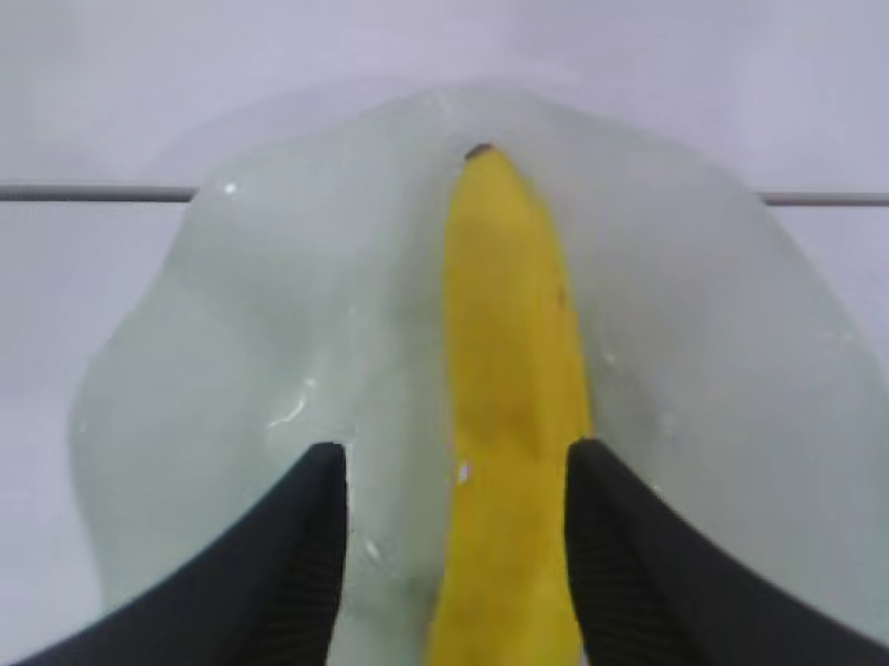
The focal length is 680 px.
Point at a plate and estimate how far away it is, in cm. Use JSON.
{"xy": [224, 418], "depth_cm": 22.1}
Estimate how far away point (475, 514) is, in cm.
18.2
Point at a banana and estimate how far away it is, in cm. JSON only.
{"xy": [513, 418], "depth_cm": 18.6}
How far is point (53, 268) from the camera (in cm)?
22.9
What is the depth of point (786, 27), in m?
0.276
